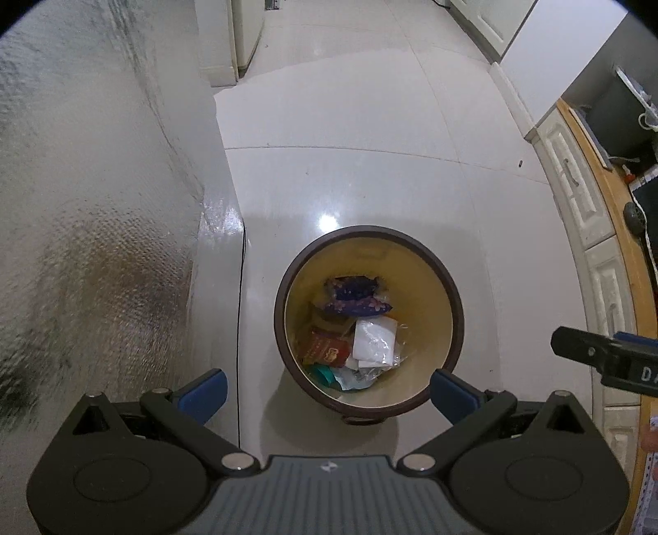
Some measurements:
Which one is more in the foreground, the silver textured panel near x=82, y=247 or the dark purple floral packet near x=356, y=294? the silver textured panel
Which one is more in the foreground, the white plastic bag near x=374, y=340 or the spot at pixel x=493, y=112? the white plastic bag near x=374, y=340
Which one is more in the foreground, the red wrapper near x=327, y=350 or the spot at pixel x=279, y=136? the red wrapper near x=327, y=350
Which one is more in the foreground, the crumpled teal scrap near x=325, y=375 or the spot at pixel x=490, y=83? the crumpled teal scrap near x=325, y=375
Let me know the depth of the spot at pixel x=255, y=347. 60.2 cm
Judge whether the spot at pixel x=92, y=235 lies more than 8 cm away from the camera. yes
